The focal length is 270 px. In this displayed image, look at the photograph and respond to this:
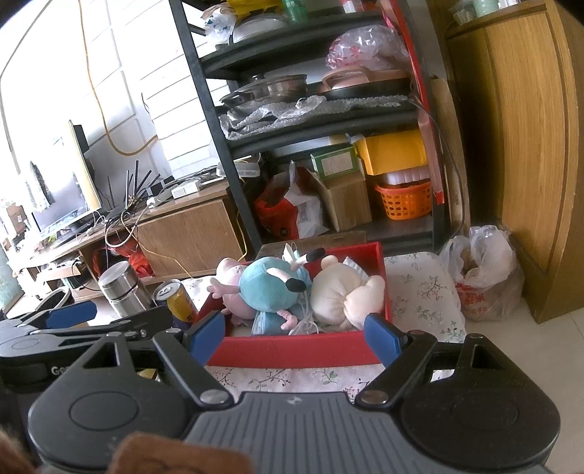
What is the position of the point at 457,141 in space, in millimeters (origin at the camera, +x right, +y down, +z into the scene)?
(429, -296, 580)

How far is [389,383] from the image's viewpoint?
2.39 inches

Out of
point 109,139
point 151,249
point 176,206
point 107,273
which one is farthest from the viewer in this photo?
point 109,139

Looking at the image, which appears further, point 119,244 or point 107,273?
point 119,244

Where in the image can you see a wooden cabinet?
(529, 146)

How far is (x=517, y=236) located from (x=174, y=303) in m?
0.867

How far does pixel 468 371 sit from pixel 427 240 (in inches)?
31.16

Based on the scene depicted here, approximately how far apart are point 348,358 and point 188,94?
3.524ft

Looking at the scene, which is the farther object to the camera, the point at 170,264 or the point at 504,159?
the point at 170,264

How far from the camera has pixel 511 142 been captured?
0.511 meters

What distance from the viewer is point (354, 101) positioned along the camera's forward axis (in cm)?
57.4

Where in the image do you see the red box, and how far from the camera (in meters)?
[292,352], 0.332 meters

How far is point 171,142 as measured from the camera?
40.26 inches

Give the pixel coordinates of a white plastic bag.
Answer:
(485, 274)

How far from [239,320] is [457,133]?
68.0 centimetres

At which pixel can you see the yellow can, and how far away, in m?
(179,299), 0.396 m

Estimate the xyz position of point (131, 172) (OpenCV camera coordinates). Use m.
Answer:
(-0.788, -0.395, 1.112)

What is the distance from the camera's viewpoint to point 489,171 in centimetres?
69.5

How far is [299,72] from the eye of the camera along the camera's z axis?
2.828 feet

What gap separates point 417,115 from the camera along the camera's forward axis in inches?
22.13

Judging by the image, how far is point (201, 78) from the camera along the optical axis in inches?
22.79
